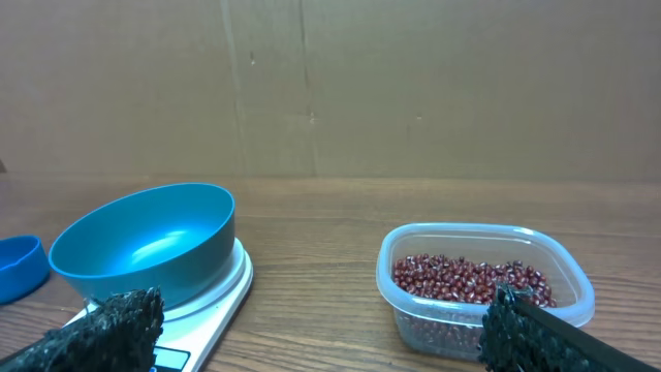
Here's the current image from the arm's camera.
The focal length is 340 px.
Is the bowl near (152,241)'s pixel x-coordinate greater than half the image width? Answer: No
Where should a highlight box go to cover the scale near (196,321), right or left? Answer: Left
